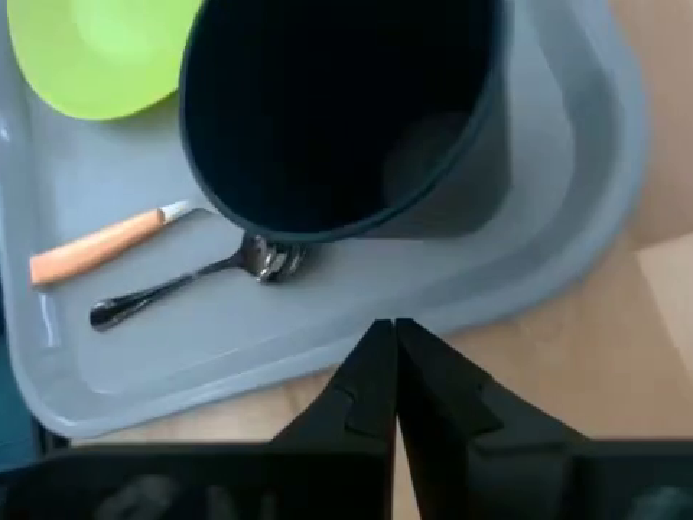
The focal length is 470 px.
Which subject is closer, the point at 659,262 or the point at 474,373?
the point at 474,373

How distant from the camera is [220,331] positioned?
24.1 centimetres

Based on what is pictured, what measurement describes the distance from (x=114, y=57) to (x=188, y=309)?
0.543 feet

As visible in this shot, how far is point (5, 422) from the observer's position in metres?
0.414

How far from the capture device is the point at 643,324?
0.162 metres

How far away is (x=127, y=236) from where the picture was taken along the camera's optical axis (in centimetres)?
26.6

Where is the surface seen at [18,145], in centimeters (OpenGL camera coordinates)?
(-22.9, 8.0, -32.8)

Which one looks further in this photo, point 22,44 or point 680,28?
point 22,44

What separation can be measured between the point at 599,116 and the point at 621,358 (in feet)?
0.279

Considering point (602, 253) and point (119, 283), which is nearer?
point (602, 253)

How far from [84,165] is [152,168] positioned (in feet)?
0.207

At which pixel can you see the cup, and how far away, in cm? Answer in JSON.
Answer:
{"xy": [340, 116], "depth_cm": 16.5}

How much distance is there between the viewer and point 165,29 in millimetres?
272

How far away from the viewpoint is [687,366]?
0.156 meters

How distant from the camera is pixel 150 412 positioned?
231 mm

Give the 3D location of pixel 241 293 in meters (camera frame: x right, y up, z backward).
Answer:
(-0.052, -0.017, -0.237)

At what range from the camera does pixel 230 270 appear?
0.241 meters

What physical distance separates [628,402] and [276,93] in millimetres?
157
